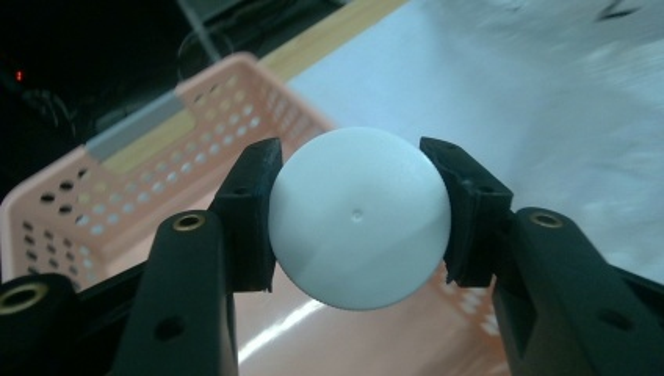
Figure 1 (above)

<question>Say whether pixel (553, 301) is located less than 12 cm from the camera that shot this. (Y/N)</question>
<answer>Y.</answer>
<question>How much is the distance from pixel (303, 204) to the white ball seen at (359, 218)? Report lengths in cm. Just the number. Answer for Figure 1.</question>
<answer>1.5</answer>
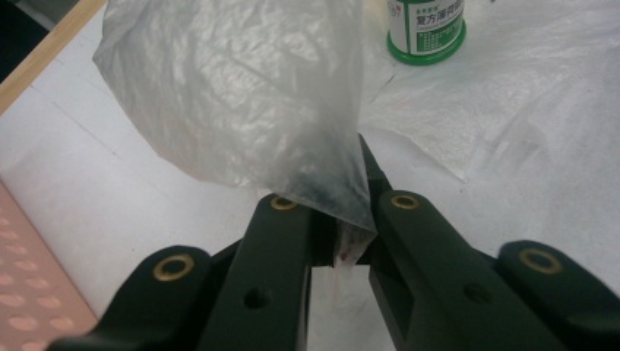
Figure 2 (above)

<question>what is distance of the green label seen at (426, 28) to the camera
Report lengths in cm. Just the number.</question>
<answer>14.2</answer>
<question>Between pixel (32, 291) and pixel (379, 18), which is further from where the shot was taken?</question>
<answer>pixel (379, 18)</answer>
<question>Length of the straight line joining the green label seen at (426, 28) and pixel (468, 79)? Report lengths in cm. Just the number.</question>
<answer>3.2</answer>
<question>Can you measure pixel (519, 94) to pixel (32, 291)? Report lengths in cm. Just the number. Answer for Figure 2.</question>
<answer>23.8</answer>
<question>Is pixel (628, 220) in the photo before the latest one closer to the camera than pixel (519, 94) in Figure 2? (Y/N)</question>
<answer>N.</answer>
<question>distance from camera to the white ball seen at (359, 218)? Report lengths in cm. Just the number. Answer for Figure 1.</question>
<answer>8.9</answer>
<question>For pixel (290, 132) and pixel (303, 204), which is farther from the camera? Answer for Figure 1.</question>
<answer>pixel (290, 132)</answer>
